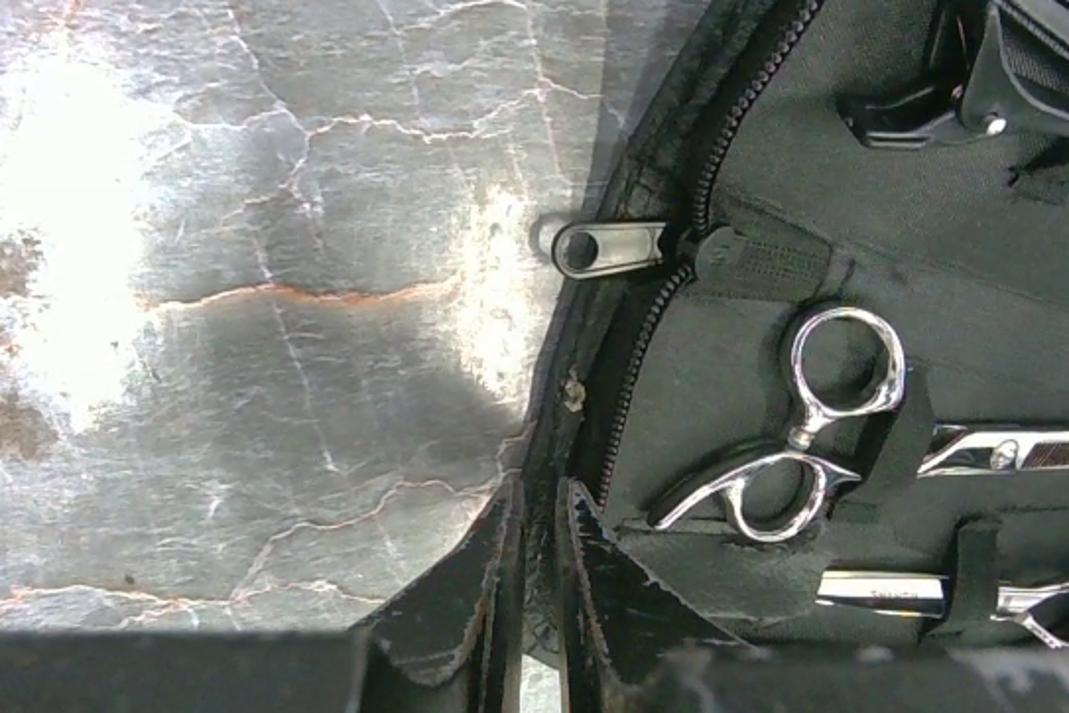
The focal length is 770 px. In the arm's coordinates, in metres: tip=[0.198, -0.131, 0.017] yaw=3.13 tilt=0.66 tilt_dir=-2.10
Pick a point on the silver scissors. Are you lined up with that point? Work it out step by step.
Silver scissors: pixel (985, 450)
Where the gripper would land if it went straight down: (526, 484)
Gap right in the image: about 0.116 m
Gap up in the image: about -0.007 m (as if seen from straight overhead; perspective puts the point's pixel above the landing spot)
Image right, in the arm's axes = (cos(yaw), sin(yaw)) = (cos(3.13), sin(3.13)) = (-1.000, 0.012)
Image up, in the arm's axes = (-sin(yaw), cos(yaw)) = (-0.012, -1.000)
Move = gap right * image right + gap up * image up = 0.116 * (-1.000, 0.012) + (-0.007) * (-0.012, -1.000) = (-0.116, 0.008) m
New position = tip + move = (0.198, -0.131) + (-0.116, 0.008) = (0.082, -0.123) m
Length of the move = sqrt((-0.116)^2 + 0.008^2) = 0.116 m
Lined up (within 0.02 m)? 0.116 >= 0.02, so no
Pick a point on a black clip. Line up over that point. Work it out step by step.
Black clip: pixel (973, 97)
Where the gripper would land if it went straight down: (526, 484)
Gap right in the image: about 0.077 m
Gap up in the image: about 0.073 m
Image right, in the arm's axes = (cos(yaw), sin(yaw)) = (cos(3.13), sin(3.13)) = (-1.000, 0.012)
Image up, in the arm's axes = (-sin(yaw), cos(yaw)) = (-0.012, -1.000)
Move = gap right * image right + gap up * image up = 0.077 * (-1.000, 0.012) + 0.073 * (-0.012, -1.000) = (-0.078, -0.072) m
New position = tip + move = (0.198, -0.131) + (-0.078, -0.072) = (0.120, -0.203) m
Length of the move = sqrt((-0.078)^2 + (-0.072)^2) = 0.106 m
Lined up to begin with (within 0.02 m)? 0.106 >= 0.02, so no
